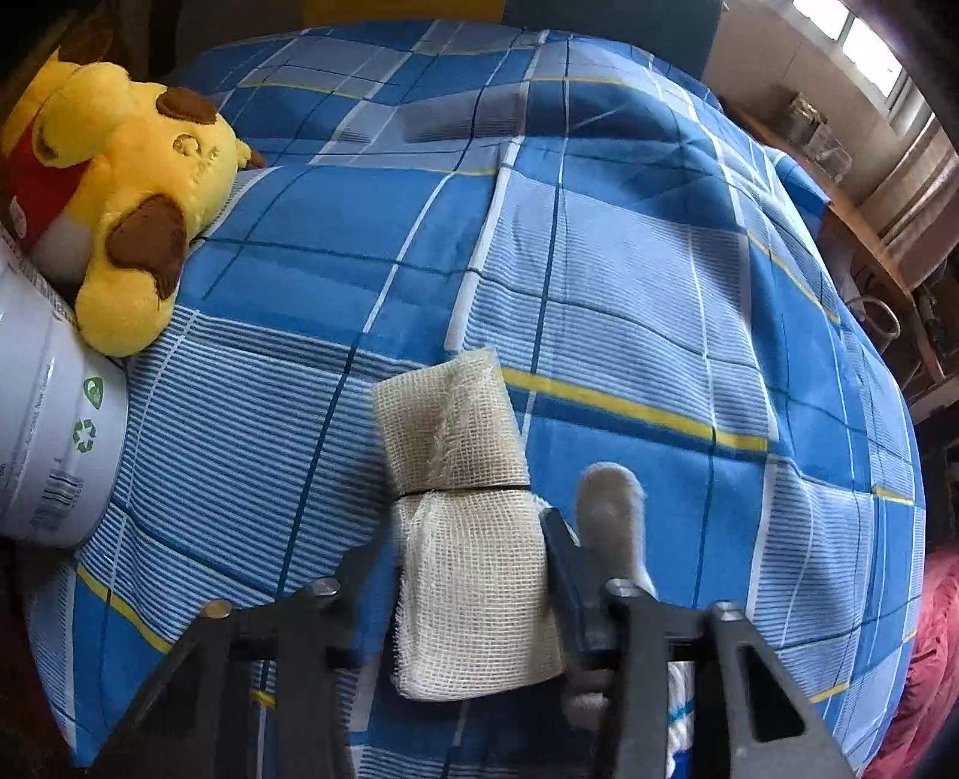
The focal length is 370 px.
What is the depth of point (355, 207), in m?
0.178
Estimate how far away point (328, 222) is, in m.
0.172
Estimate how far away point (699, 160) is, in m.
0.186
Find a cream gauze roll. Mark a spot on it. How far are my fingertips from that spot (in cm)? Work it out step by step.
Where the fingertips would meet: pixel (474, 519), depth: about 12.9 cm
Cream gauze roll: pixel (474, 620), depth: about 8.5 cm
Ahead = object depth - fingertip depth = 8.5 - 12.9 = -4.4 cm
Right of the fingertips: about 0.0 cm
Down from the fingertips: about 1.6 cm
Distance = sqrt(ahead^2 + right^2 + down^2) = sqrt((-4.4)^2 + 0.0^2 + 1.6^2) = 4.7 cm
